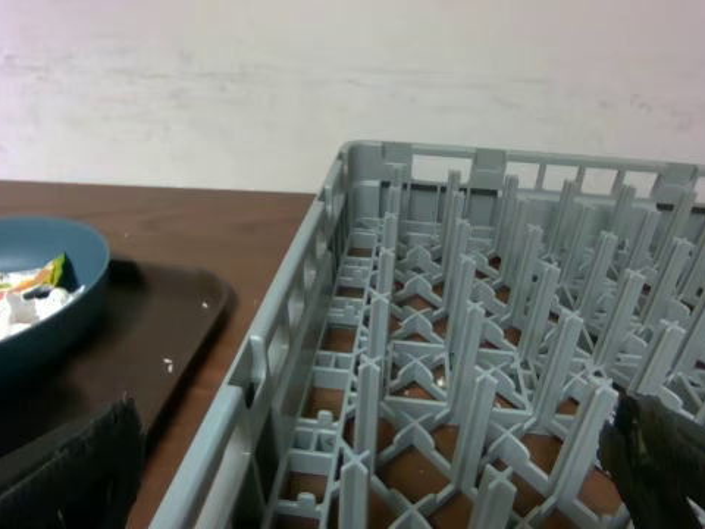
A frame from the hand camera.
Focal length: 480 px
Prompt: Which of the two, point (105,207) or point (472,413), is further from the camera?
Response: Point (105,207)

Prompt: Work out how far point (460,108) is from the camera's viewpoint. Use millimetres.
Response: 554 millimeters

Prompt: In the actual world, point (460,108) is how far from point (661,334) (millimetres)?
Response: 375 millimeters

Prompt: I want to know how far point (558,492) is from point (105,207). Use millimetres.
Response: 548 millimeters

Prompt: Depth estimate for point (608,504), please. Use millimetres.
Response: 254 millimeters

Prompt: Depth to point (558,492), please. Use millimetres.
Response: 245 millimeters

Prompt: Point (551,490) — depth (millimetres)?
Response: 252 millimeters

